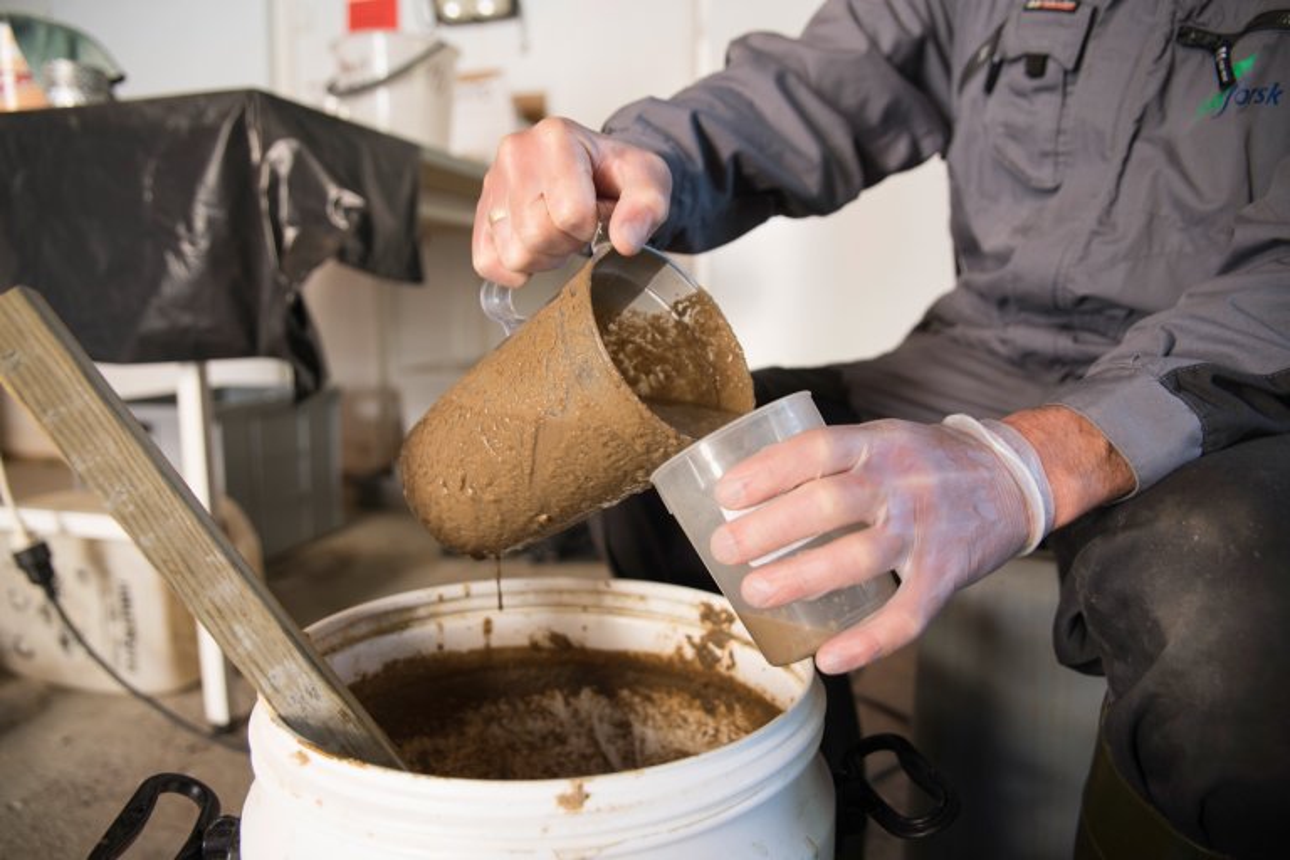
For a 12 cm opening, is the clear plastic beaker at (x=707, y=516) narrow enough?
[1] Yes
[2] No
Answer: [1]
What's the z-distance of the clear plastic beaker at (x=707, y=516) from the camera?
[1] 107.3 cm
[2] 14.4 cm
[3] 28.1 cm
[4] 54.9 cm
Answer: [4]
